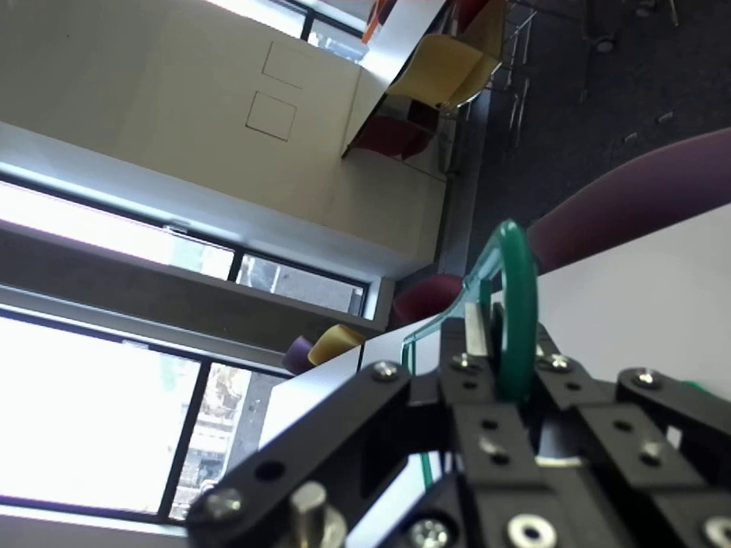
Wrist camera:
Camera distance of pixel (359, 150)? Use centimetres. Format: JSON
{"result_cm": 338.5}
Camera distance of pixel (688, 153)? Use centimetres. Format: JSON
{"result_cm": 66.7}
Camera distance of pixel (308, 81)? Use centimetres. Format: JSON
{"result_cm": 337.4}
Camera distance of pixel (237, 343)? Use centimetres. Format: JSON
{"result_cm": 335.2}
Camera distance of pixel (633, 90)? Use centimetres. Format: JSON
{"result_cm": 201.1}
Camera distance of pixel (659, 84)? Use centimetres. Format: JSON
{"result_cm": 188.9}
